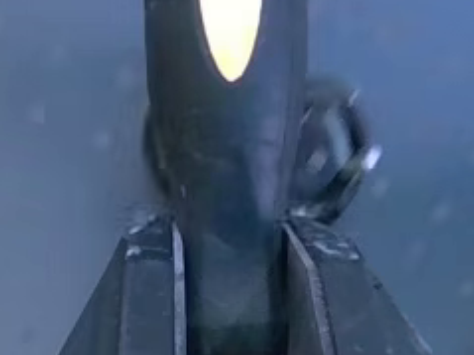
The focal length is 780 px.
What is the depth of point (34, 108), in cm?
28.1
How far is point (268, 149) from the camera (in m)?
0.113
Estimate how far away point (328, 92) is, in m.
0.266
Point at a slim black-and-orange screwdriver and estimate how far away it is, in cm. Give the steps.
Position in the image: (221, 24)
Opposite edges: (153, 136), (296, 133)
Size in the image = √((296 - 153)² + (136 - 133)²) = 143 px
Physical size ≈ 2.2 cm
Depth = focal length × physical size / size in the image = 780 × 2.2 / 143 = 12.0 cm
